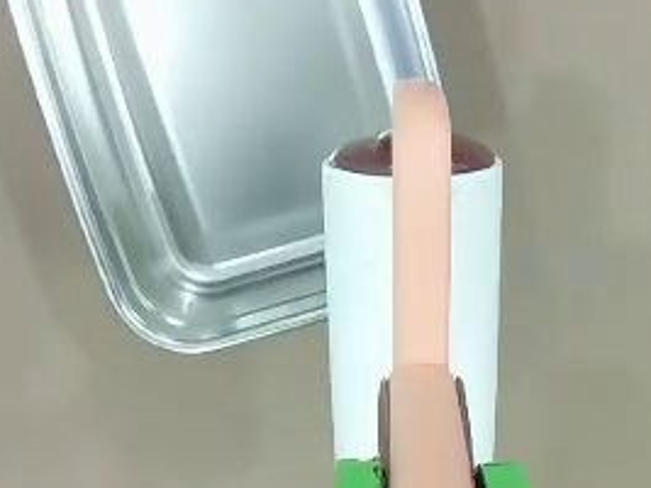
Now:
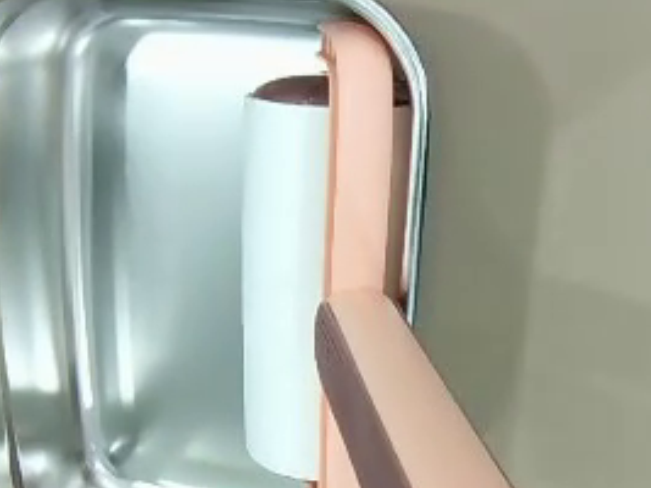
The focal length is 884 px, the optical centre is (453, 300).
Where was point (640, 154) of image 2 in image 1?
out of view
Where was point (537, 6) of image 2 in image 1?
out of view
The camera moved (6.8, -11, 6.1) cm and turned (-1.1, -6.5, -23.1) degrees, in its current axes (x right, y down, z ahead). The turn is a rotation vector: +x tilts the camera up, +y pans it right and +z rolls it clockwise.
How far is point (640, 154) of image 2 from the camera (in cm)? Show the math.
Same point in image 1: out of view, so can't triangulate
Estimated depth ~ 24.2 cm
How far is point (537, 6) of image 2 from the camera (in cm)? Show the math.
Same point in image 1: out of view, so can't triangulate
Estimated depth ~ 23.2 cm
